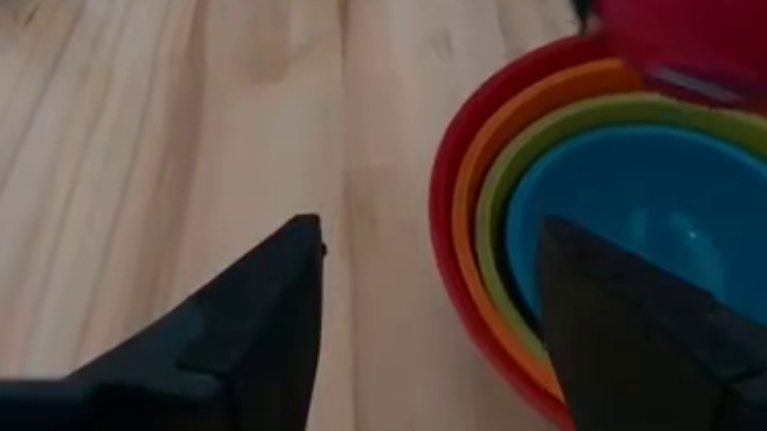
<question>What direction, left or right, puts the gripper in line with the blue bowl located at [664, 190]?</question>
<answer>Right, as far as I can tell.</answer>
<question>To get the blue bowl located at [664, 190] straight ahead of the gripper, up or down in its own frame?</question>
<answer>You'd move down.</answer>
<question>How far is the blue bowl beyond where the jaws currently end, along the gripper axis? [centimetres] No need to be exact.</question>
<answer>Close to 25cm.</answer>
